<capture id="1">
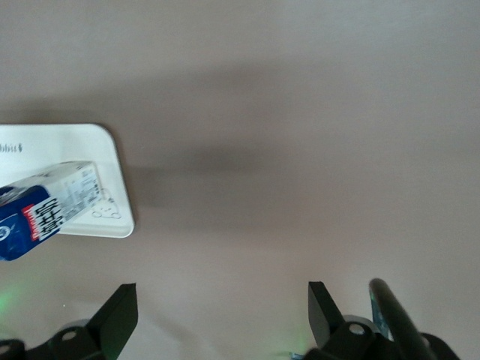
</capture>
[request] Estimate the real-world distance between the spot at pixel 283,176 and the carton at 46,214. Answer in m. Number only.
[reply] 0.344
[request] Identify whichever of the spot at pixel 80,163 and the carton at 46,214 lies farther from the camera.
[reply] spot at pixel 80,163
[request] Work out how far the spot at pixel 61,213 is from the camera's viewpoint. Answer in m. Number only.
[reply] 0.426
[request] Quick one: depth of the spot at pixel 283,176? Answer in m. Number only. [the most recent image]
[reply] 0.442
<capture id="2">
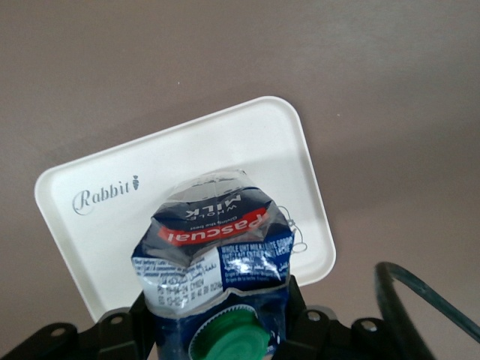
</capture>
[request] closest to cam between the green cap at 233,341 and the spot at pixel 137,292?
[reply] green cap at 233,341
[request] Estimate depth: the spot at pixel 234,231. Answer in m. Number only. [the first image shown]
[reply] 0.505
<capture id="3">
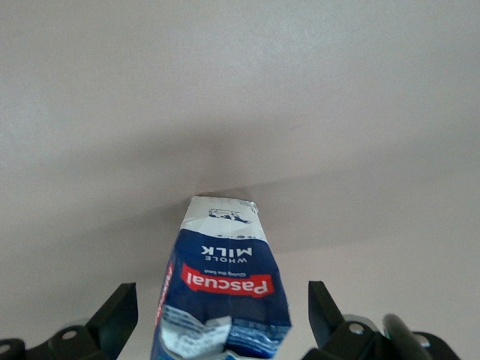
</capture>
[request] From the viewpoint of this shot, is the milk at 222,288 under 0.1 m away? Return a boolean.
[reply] false
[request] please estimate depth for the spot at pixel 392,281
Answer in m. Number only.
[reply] 0.363
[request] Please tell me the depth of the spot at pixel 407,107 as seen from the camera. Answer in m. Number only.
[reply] 0.301
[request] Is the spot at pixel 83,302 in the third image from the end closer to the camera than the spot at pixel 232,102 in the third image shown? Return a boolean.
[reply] false
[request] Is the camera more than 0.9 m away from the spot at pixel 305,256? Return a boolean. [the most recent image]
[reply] false
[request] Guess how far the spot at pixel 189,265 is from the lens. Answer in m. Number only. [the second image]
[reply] 0.104
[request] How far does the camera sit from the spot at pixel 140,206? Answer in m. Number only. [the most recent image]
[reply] 0.323
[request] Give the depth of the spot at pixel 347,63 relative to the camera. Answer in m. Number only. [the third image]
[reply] 0.287
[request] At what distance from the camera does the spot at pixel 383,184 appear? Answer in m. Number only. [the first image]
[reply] 0.418
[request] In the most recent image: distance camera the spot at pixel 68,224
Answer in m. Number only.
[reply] 0.327
